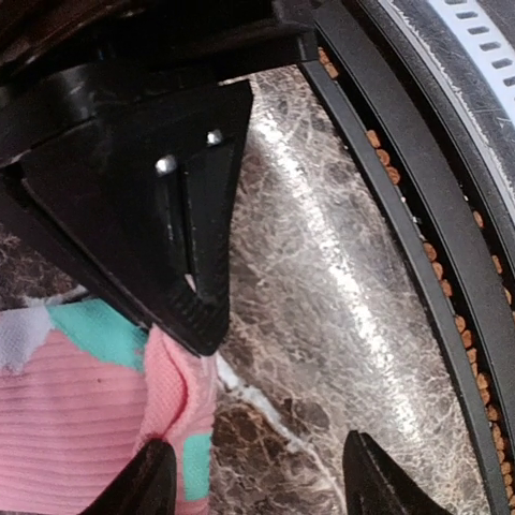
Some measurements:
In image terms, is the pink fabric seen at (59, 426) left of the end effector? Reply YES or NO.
YES
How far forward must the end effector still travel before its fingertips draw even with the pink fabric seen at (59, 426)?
1.4 cm
